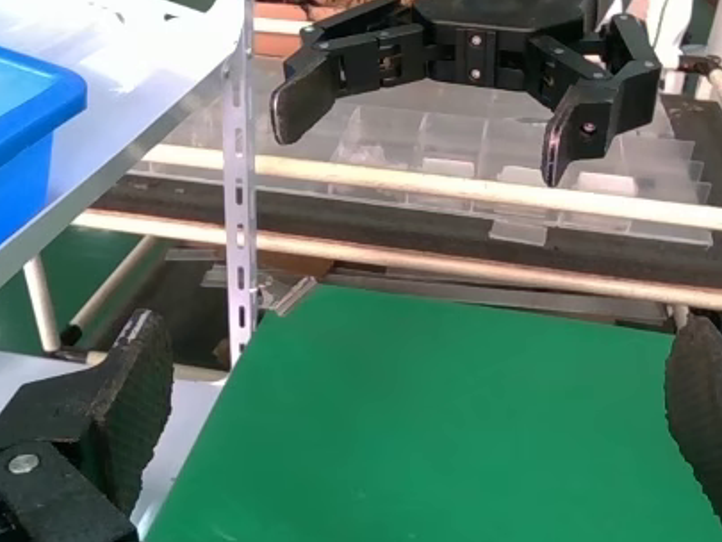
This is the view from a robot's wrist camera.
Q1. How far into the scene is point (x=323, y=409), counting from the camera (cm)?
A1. 68cm

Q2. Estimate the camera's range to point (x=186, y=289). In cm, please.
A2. 150cm

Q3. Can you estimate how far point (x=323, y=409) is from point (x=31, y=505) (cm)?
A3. 59cm

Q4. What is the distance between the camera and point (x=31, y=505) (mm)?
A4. 98mm

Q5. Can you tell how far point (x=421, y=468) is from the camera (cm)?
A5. 62cm

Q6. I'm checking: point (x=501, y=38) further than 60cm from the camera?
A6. no

